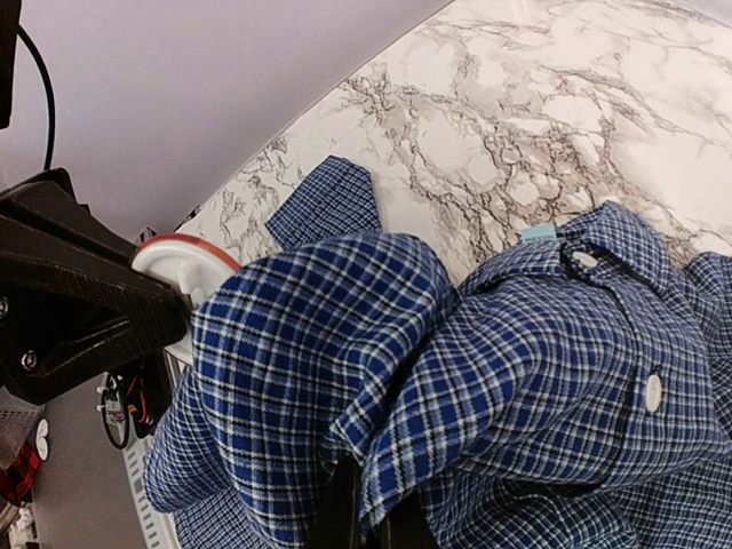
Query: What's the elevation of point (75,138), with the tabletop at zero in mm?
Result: 180
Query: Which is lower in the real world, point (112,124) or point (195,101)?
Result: point (195,101)
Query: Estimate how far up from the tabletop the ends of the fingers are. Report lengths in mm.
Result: 164
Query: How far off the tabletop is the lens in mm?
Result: 260
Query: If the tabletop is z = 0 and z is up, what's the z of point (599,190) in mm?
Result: 0
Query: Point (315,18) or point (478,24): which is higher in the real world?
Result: point (315,18)
